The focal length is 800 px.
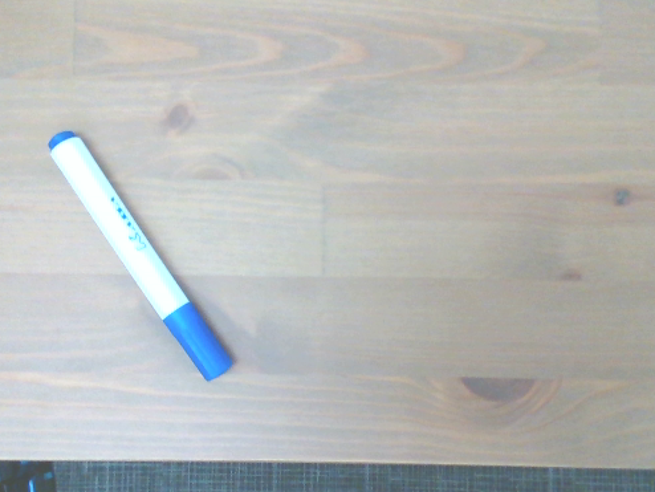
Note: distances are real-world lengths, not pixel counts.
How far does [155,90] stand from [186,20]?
0.120ft

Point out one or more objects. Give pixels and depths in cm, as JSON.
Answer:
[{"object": "white-barrelled marker", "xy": [137, 253], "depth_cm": 36.1}]

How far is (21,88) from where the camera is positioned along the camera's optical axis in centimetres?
38.1

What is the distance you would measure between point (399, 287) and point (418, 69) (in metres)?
0.104

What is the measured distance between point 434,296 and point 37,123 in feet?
0.669

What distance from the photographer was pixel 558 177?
0.384m

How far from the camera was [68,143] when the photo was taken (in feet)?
1.199

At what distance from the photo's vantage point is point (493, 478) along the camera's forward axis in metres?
1.075

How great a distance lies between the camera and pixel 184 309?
0.361m

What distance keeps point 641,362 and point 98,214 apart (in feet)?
0.850

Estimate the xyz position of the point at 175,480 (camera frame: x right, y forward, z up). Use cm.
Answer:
(-20.2, 106.5, -31.4)

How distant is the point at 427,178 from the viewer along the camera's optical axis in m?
0.383

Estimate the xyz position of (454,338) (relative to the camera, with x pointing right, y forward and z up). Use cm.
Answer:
(6.0, 37.9, -4.4)

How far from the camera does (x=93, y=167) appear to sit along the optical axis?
366mm

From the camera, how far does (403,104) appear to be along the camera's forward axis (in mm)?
385
